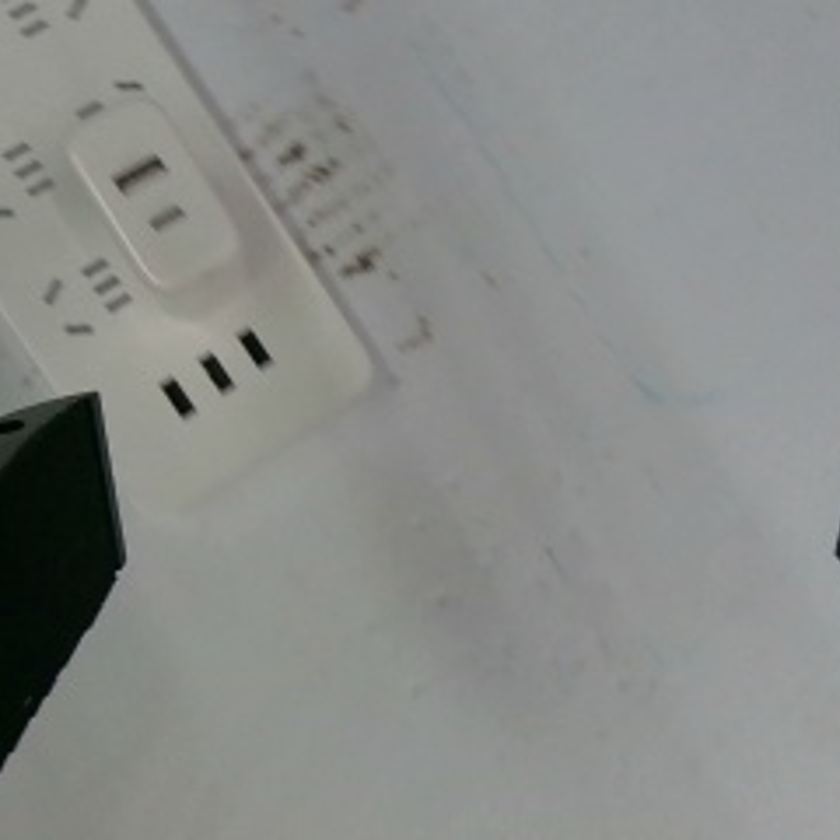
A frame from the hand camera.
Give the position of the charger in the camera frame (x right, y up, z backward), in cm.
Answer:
(-7.7, 6.3, -23.1)
